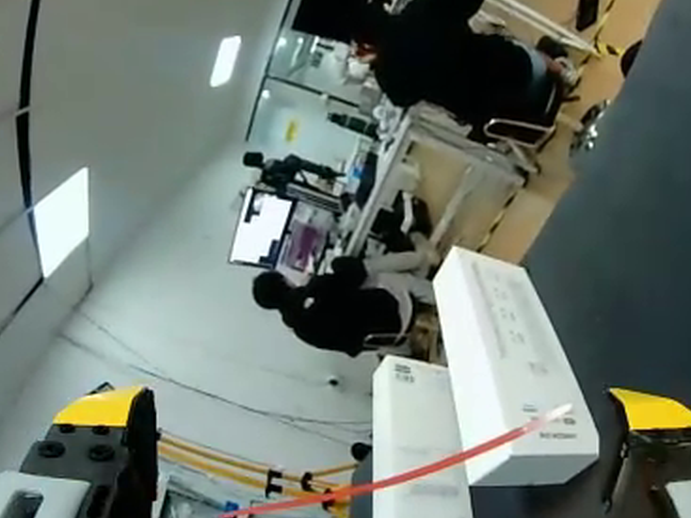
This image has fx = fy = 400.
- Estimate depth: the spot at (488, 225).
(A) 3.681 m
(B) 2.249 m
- B
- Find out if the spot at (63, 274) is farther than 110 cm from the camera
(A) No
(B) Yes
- B
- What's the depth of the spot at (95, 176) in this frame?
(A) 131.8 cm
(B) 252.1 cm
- B
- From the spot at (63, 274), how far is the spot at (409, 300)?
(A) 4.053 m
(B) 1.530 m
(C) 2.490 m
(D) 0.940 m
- C
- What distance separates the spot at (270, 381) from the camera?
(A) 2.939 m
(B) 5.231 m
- A
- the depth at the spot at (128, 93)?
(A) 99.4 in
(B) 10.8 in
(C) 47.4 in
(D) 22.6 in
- A
